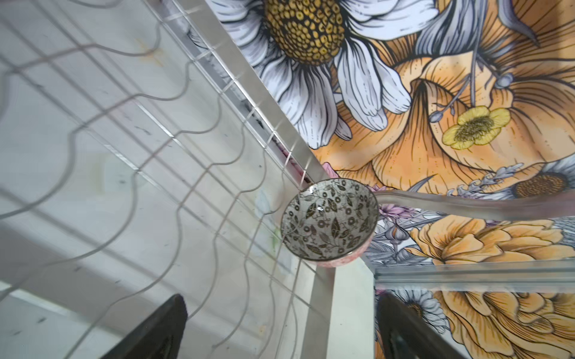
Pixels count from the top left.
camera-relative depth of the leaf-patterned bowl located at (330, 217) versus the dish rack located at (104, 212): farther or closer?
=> farther
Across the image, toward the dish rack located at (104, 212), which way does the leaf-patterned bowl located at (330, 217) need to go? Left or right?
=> left
